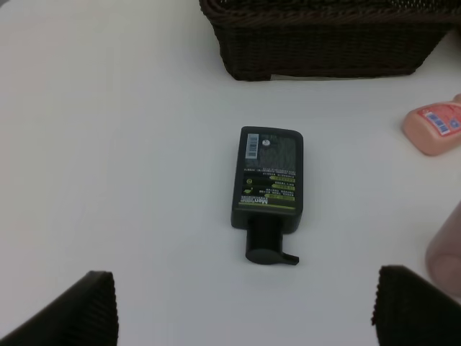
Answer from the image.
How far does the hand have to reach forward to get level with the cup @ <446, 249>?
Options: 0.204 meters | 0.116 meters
0.204 meters
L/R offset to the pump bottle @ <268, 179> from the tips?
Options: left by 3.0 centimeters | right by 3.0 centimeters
right by 3.0 centimeters
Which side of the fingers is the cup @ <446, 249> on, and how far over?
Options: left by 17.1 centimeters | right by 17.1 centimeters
right by 17.1 centimeters
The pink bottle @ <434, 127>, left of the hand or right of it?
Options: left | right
right
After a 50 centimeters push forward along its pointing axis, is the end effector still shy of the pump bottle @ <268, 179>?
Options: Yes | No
No
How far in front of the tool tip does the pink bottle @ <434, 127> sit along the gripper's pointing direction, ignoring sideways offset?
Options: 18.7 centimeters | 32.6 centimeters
32.6 centimeters
